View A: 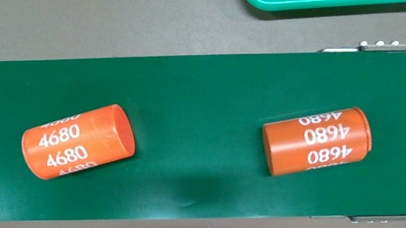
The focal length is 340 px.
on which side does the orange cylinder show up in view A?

left

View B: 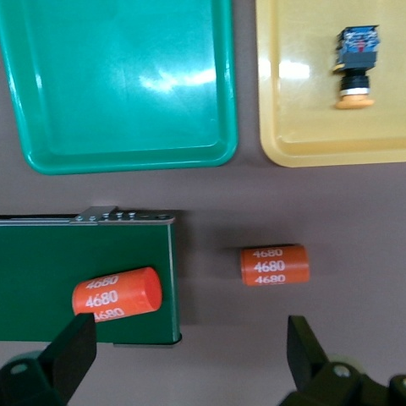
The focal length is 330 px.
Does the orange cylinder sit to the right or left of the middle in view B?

left

